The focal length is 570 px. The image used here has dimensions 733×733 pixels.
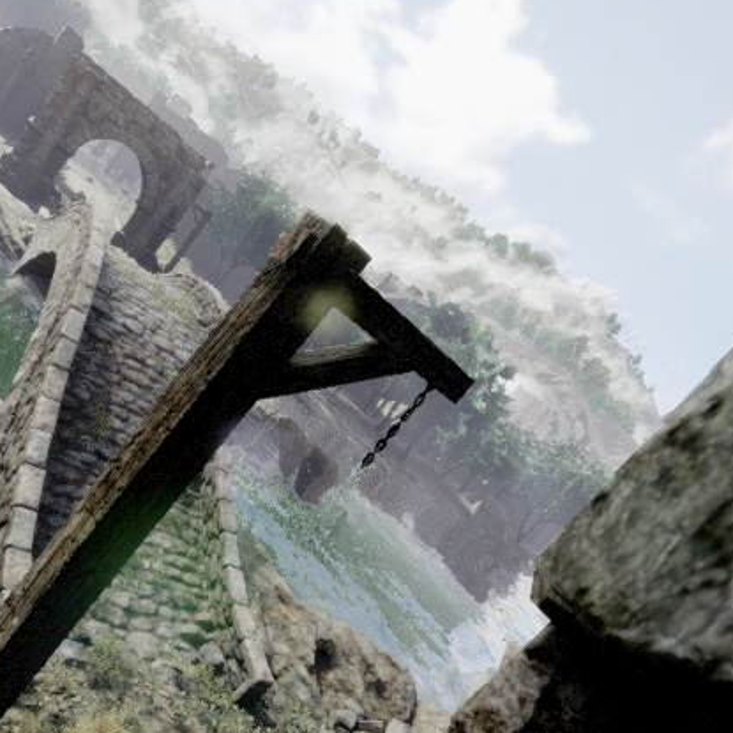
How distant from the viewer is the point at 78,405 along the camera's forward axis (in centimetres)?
976

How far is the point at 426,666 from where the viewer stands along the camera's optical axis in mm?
20751

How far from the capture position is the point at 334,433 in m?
36.2

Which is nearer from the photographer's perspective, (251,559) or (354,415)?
(251,559)

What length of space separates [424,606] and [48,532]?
21745 mm

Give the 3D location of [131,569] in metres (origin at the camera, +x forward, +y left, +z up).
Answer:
(8.57, 3.78, -3.25)

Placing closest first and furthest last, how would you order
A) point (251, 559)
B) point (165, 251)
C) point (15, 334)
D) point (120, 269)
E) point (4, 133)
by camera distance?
point (251, 559) → point (120, 269) → point (15, 334) → point (4, 133) → point (165, 251)

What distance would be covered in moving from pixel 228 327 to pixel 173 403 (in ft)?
1.52

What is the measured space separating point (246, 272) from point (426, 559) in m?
28.2

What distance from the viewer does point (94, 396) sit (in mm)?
10147

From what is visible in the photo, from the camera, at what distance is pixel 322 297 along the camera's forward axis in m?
2.68

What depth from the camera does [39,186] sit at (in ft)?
78.5

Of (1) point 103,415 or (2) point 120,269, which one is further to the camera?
(2) point 120,269

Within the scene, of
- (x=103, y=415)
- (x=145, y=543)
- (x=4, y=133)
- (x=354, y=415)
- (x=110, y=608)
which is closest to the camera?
(x=110, y=608)

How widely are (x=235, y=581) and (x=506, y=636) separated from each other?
29818 millimetres

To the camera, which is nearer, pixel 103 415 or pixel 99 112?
pixel 103 415

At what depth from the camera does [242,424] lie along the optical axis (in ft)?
78.1

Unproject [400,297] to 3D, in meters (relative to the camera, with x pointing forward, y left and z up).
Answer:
(59.07, -2.99, 7.05)

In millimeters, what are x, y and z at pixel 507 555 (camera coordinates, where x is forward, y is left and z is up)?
(49301, -11430, -15895)

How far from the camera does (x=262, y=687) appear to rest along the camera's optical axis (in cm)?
806

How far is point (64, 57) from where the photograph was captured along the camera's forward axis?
30940 mm

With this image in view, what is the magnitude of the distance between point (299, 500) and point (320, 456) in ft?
7.03

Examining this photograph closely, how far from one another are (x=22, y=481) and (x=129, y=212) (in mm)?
23241
